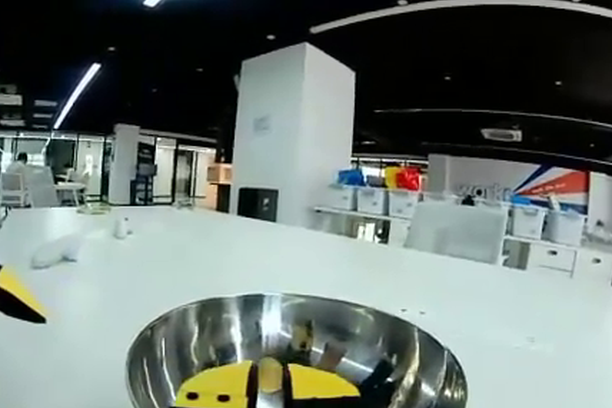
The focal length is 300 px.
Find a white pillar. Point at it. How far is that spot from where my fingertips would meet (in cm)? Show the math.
Where the fingertips would meet: at (294, 343), depth ≈ 12.8 cm
White pillar: at (295, 92), depth ≈ 289.5 cm
Ahead = object depth - fingertip depth = 289.5 - 12.8 = 276.7 cm
Right of the fingertips ≈ 25.5 cm
Down from the fingertips ≈ -136.8 cm
Distance = √(ahead² + right² + down²) = √(276.7² + 25.5² + (-136.8)²) = 309.7 cm
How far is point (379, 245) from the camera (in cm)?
106.0
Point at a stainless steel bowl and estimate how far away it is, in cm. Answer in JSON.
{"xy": [409, 381], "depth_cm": 15.5}
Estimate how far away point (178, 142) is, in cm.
552.4
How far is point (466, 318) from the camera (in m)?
0.41
